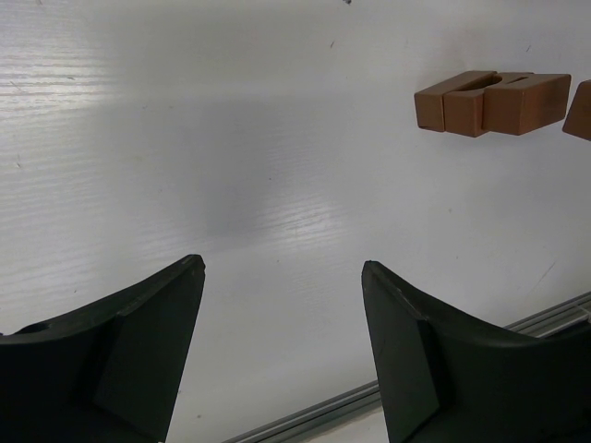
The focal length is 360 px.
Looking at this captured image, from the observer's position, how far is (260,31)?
234 millimetres

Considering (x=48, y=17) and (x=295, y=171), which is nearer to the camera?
(x=48, y=17)

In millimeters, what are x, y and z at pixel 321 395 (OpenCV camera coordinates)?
(28, 183, 387)

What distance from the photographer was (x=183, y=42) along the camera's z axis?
218 millimetres

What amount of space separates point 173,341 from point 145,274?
16.1 centimetres

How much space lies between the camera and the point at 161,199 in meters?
0.247

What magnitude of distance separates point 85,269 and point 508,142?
392mm

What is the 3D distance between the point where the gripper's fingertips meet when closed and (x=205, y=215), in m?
0.131

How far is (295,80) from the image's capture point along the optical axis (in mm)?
255

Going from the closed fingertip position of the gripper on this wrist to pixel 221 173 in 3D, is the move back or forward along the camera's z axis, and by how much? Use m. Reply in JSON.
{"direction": "forward", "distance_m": 0.108}

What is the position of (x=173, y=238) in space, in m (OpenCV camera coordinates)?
(-0.088, 0.010, 0.260)

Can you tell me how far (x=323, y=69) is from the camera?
0.260 metres

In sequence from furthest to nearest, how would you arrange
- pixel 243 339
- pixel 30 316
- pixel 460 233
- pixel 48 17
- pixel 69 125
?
pixel 460 233 > pixel 243 339 > pixel 30 316 > pixel 69 125 > pixel 48 17

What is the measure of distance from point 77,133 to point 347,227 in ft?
0.698

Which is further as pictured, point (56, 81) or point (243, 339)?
point (243, 339)

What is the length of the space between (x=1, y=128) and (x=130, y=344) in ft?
0.607

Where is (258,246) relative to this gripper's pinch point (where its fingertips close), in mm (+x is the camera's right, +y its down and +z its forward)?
(-24, 1, 141)

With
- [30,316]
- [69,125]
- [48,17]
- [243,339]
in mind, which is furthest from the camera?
[243,339]

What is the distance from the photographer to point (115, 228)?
0.241 meters

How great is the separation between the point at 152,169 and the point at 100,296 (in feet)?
0.323

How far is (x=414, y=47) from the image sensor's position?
0.282 meters

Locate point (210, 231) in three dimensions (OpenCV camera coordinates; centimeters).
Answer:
(-6.3, 0.5, 26.9)

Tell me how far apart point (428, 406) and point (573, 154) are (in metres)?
0.463

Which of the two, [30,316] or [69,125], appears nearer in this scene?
[69,125]

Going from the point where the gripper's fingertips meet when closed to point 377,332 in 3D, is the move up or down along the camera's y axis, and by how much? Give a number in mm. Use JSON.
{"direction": "down", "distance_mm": 19}

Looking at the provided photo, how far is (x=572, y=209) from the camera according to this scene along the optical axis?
452 millimetres

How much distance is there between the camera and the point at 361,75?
0.273 meters
